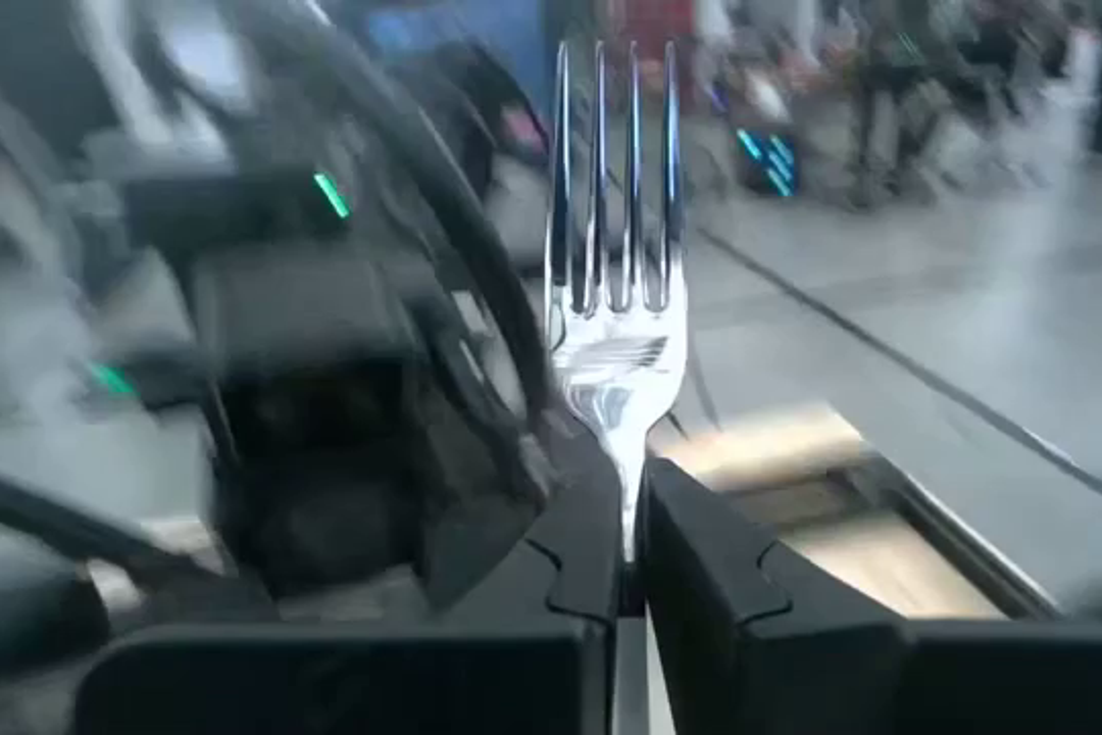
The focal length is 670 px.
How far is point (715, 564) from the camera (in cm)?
7.1
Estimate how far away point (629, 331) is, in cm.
11.9
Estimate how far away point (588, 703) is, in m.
0.04
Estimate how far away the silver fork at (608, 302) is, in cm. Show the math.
Real span ≈ 2.6 cm
Edges: (545, 302), (686, 302)
Span in the image = 686 − 545 = 141 px
Distance from the camera = focal length × real span ÷ span in the image = 670 × 2.6 ÷ 141 = 12.4 cm
